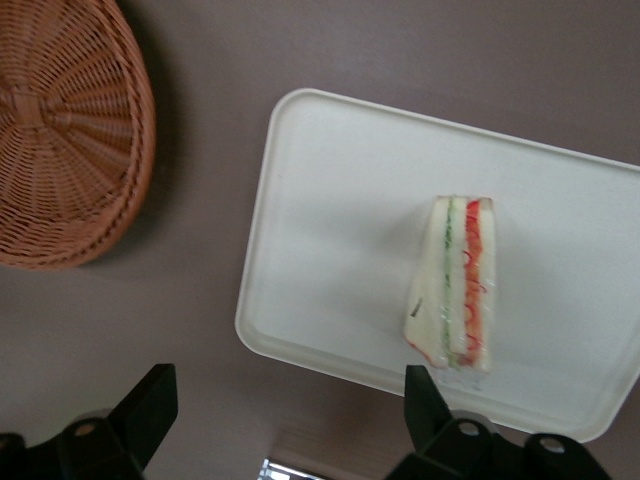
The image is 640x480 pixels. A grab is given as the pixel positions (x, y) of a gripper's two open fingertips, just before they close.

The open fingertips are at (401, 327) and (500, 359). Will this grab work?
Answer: Yes

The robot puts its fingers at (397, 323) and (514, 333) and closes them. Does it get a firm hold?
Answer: Yes

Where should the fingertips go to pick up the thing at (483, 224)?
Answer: [[401, 314], [515, 321]]

